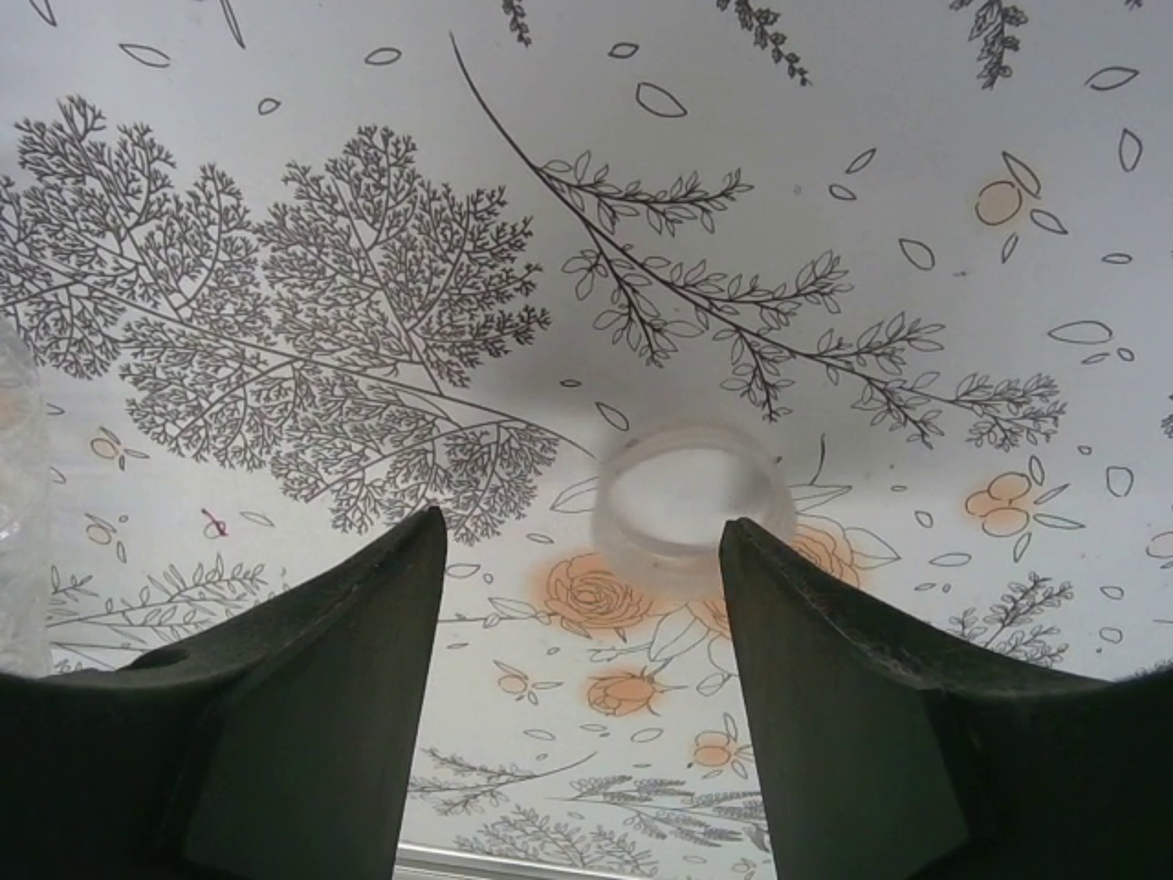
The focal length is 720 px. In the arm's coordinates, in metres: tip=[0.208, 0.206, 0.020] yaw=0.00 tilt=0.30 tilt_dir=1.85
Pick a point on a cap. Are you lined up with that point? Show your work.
Cap: at (695, 501)
Where the gripper would land: (586, 496)
Offset right in the picture ~ 0.024 m
Offset up in the picture ~ -0.001 m
Picture right, in the arm's axes = (cos(yaw), sin(yaw)) = (cos(0.00), sin(0.00)) = (1.000, 0.000)
Picture up, in the arm's axes = (-sin(yaw), cos(yaw)) = (0.000, 1.000)
Move = offset right * picture right + offset up * picture up = 0.024 * (1.000, 0.000) + (-0.001) * (0.000, 1.000) = (0.024, -0.001) m
Target = tip + move = (0.208, 0.206) + (0.024, -0.001) = (0.232, 0.205) m
Length of the move = sqrt(0.024**2 + (-0.001)**2) = 0.024 m
Lined up (within 0.02 m)? 0.024 >= 0.02, so no
